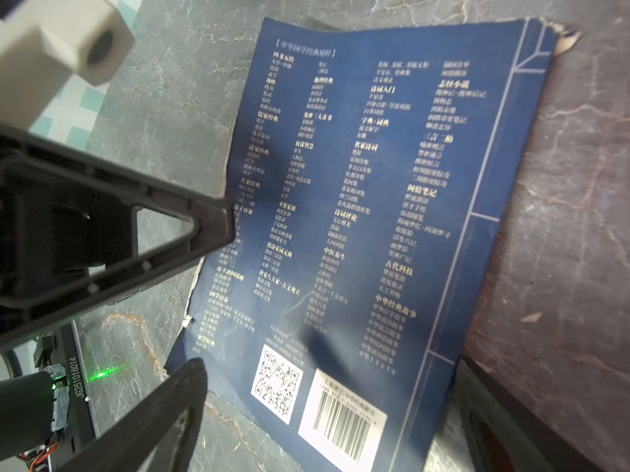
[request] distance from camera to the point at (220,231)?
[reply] Roughly 9.4 cm from the viewpoint.
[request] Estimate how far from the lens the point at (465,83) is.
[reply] Approximately 10.5 cm.
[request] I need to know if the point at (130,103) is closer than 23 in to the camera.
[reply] Yes.
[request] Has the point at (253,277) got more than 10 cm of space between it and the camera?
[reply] Yes.
